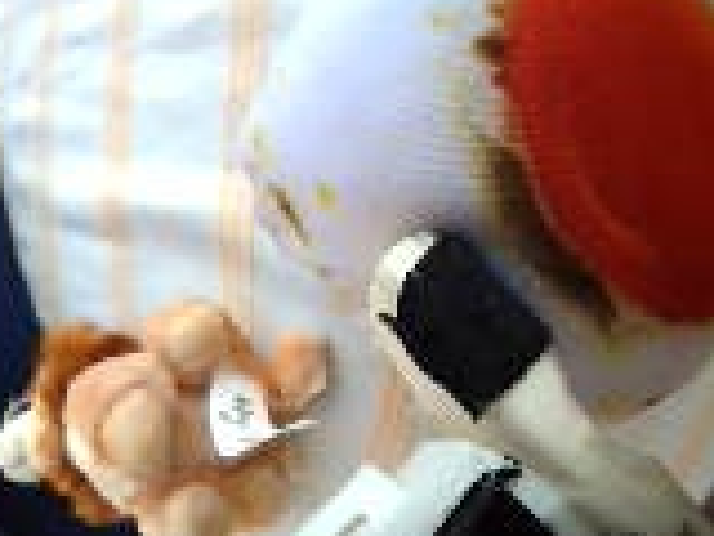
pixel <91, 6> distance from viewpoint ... 3.9 inches
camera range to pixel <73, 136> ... 4.6 inches
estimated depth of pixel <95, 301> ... 5.4 inches
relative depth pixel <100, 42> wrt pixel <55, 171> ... -0.8 inches
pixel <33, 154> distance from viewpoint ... 4.9 inches
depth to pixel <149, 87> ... 4.1 inches
